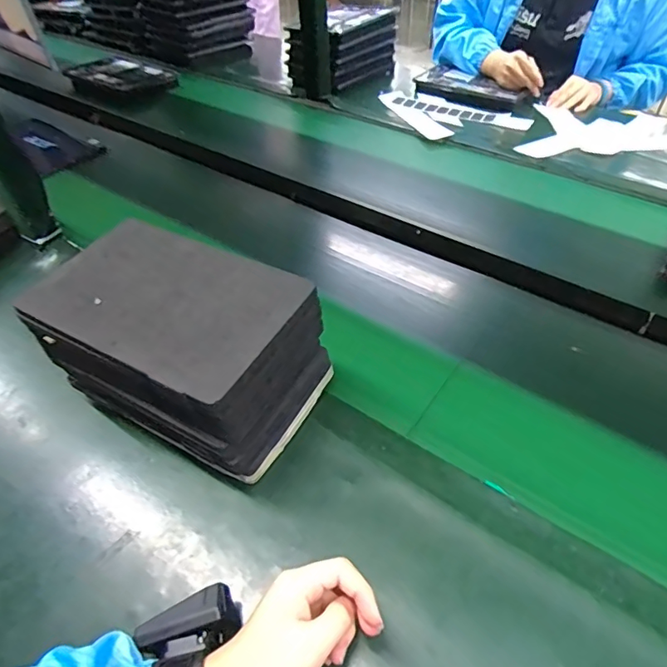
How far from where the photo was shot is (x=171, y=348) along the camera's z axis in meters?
0.426

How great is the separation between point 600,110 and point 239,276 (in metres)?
1.118

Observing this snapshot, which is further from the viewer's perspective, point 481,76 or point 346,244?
point 481,76

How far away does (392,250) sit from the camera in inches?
29.63

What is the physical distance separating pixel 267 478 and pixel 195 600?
0.131m

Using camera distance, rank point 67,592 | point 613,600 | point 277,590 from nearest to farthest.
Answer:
point 277,590, point 613,600, point 67,592

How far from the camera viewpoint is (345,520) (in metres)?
0.448

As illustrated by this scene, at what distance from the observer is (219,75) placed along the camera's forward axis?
4.649 feet

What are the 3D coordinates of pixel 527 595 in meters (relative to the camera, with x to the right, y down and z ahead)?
(0.157, 0.212, 0.394)

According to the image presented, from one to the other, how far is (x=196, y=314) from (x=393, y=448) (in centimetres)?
23.2

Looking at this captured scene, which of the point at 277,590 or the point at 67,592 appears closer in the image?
the point at 277,590

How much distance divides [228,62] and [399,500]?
4.477 ft

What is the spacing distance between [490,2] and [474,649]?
130.8 centimetres

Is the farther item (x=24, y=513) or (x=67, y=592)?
(x=24, y=513)

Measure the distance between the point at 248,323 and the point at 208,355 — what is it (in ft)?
0.143

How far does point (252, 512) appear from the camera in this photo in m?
0.465

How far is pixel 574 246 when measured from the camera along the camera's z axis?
0.787 m

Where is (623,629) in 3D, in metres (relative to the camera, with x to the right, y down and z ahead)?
(0.226, 0.231, 0.376)

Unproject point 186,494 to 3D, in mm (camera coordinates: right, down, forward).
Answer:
(-143, 157, 482)

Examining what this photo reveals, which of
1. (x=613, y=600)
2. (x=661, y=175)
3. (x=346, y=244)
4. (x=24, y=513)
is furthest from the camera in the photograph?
(x=661, y=175)

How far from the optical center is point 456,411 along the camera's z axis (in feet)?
1.809

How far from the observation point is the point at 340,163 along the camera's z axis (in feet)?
3.117

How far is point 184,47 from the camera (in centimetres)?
131.4
